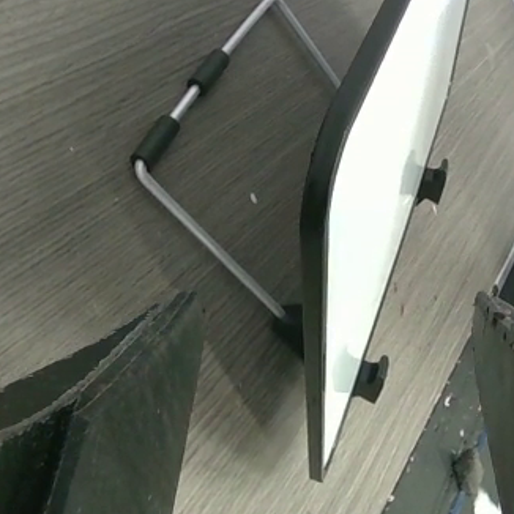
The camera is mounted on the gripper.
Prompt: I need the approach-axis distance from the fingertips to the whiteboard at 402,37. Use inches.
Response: 2.6 inches

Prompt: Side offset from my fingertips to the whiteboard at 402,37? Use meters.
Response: Right 0.018 meters

